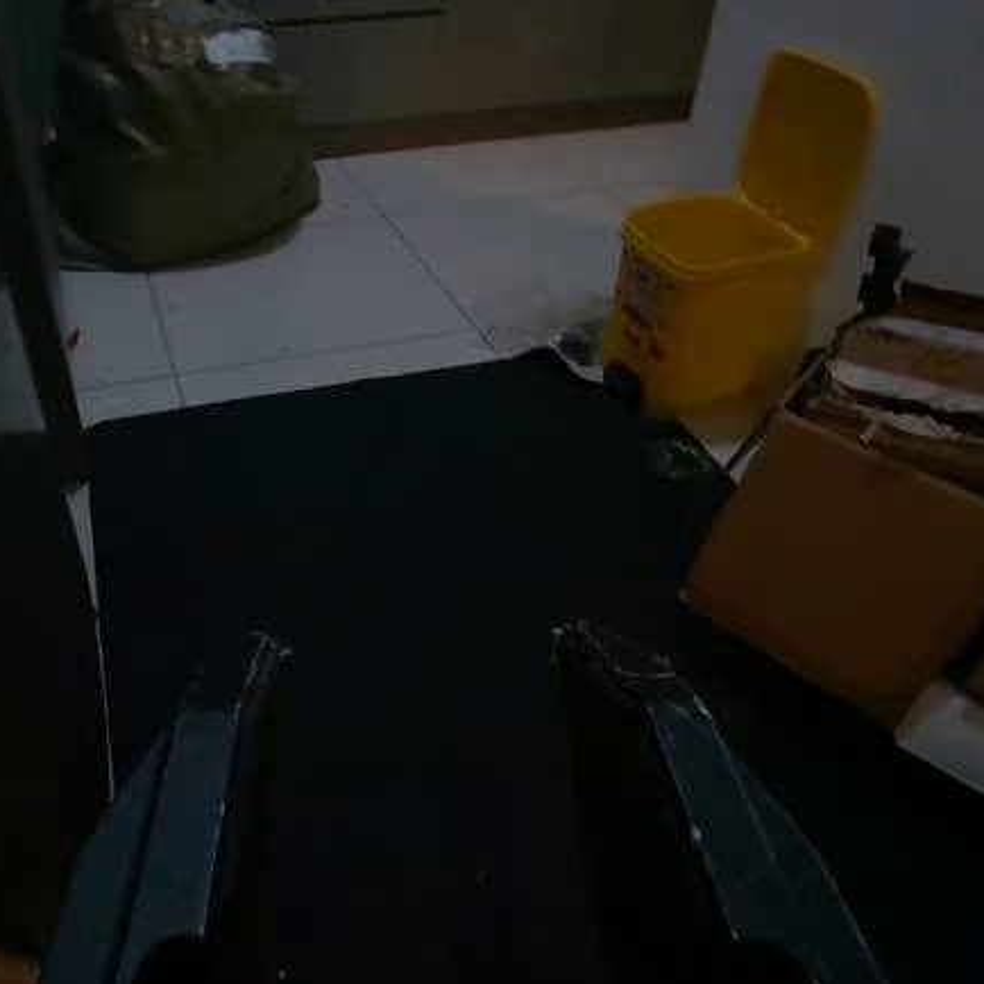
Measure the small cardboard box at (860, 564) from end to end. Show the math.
Actual size ≈ 22.7 cm
Opposite edges: (799, 670), (915, 470)
Size in pixels = √((915 - 799)² + (670 - 470)²) = 231 px
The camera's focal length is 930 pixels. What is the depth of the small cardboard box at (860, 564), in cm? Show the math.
Distance from the camera = focal length × actual size / size in pixels = 930 × 22.7 / 231 = 91.4 cm
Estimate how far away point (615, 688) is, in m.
0.087
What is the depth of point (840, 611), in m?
0.926
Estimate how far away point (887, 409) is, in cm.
89.2
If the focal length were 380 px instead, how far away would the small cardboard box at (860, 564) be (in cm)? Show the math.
Distance from the camera = focal length × actual size / size in pixels = 380 × 22.7 / 231 = 37.3 cm
